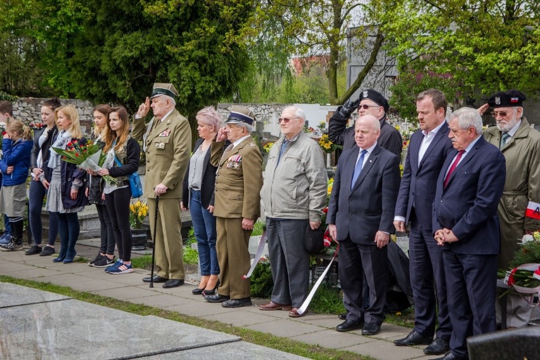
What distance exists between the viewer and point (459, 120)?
205 inches

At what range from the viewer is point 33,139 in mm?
10266

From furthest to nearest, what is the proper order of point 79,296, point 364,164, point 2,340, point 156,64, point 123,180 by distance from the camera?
point 156,64
point 123,180
point 79,296
point 364,164
point 2,340

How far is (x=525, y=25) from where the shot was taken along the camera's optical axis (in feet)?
67.6

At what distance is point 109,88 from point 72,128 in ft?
51.5

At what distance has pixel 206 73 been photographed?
2398 cm

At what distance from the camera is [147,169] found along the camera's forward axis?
8.43 m

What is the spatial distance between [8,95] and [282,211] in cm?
2581

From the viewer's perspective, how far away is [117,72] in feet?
80.0

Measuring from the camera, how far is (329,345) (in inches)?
221

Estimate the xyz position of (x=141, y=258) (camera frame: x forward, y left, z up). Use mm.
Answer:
(9875, 1802, -1099)

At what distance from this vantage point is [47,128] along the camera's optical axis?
9.91m

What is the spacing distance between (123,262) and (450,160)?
16.2ft

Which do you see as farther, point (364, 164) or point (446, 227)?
point (364, 164)

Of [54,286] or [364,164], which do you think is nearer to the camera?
[364,164]

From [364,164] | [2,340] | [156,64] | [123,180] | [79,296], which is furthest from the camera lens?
[156,64]

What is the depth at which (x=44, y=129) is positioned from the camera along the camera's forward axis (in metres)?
10.0

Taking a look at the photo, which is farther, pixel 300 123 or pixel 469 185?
pixel 300 123

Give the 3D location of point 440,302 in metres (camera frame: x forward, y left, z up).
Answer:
(5.53, -1.34, -0.96)

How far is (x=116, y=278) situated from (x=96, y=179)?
49.9 inches

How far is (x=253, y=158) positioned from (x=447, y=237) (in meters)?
2.59

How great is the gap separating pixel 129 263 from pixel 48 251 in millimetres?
1758

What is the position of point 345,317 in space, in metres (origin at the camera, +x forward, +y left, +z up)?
(6.46, -0.70, -1.27)
